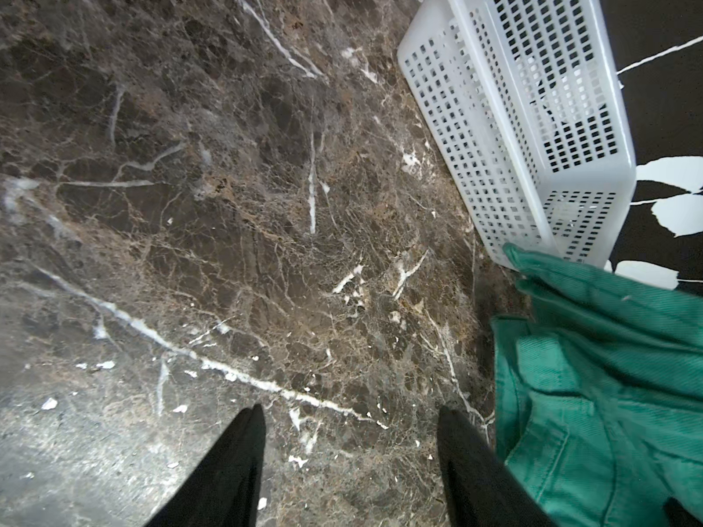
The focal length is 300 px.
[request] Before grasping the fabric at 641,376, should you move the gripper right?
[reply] Yes
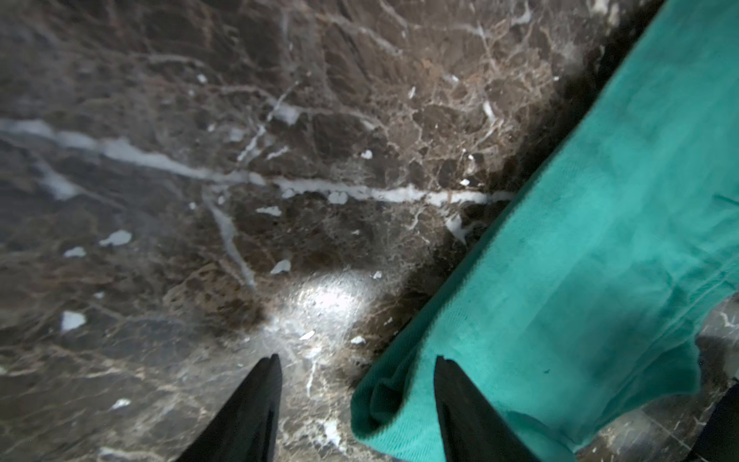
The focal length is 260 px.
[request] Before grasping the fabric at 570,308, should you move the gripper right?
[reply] Yes
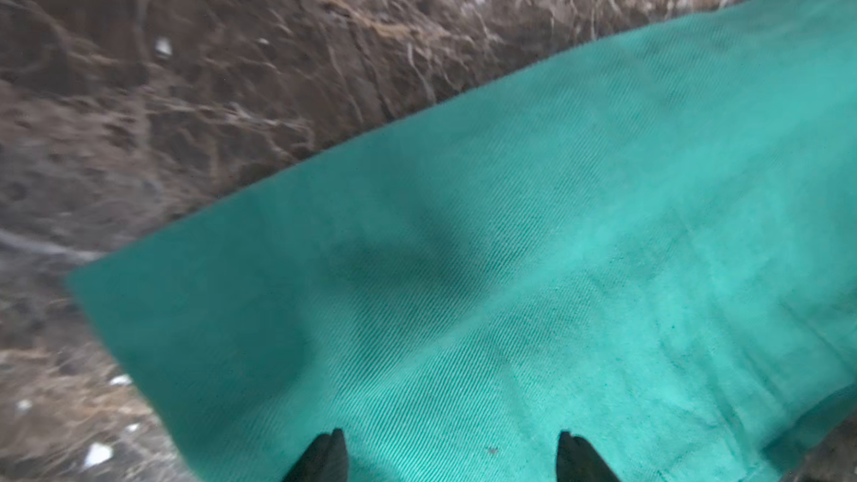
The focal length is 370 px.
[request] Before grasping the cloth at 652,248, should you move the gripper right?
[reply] Yes
